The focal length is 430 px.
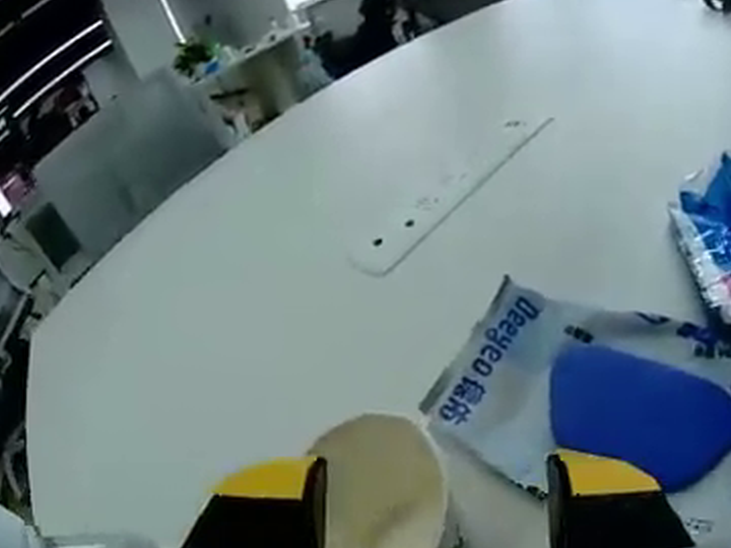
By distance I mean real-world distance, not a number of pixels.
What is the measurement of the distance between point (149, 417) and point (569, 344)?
348 mm

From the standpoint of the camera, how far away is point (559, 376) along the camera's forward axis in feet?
0.70

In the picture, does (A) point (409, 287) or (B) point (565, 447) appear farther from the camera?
(A) point (409, 287)

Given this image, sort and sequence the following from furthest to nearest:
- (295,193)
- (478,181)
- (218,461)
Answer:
(295,193)
(478,181)
(218,461)

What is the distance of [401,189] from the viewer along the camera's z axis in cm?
44.1

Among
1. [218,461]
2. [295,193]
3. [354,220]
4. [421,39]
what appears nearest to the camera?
[218,461]

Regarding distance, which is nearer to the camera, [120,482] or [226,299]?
[120,482]

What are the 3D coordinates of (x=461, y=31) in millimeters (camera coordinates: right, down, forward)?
(220, -601, 921)

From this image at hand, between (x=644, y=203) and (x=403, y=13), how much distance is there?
279.2cm

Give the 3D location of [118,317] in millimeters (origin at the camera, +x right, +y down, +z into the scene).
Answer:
(-331, 56, 503)

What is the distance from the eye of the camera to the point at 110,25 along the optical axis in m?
3.95

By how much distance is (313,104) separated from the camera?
83.6cm

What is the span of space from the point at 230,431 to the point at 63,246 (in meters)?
1.60

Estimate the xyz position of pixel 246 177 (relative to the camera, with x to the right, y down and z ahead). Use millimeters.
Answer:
(-192, -152, 658)

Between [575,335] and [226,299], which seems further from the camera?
[226,299]

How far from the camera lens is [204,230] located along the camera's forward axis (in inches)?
22.69

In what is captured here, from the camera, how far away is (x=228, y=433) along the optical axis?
0.29m

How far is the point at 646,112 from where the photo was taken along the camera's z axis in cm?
38.5

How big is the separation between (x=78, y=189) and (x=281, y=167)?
24.18 inches

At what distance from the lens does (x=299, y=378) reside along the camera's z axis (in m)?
0.30

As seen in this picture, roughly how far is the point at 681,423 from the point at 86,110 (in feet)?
21.61

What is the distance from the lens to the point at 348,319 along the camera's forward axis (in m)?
0.33

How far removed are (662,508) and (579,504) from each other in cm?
2.0
